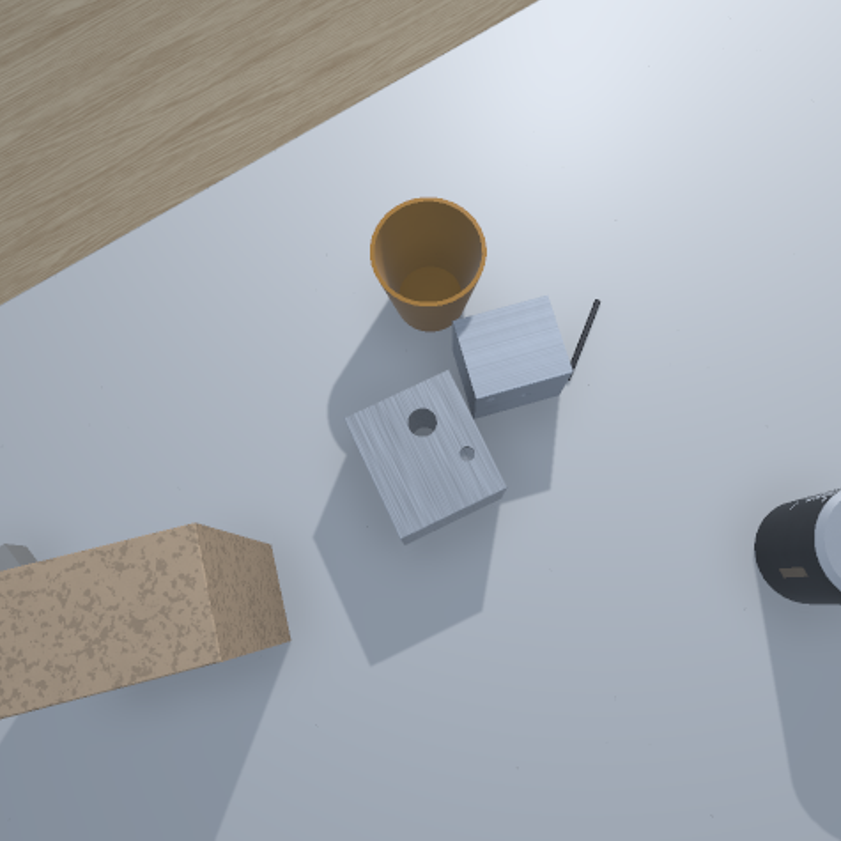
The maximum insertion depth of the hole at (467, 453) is 0.2 inches.
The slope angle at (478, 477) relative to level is 0°.
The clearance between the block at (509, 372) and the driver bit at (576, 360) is 0.3 inches.
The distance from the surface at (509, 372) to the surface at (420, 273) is 5.1 inches.
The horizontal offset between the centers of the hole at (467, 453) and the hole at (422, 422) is 1.4 inches.
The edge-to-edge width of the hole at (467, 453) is 0.4 inches.
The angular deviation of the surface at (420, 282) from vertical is 89°.
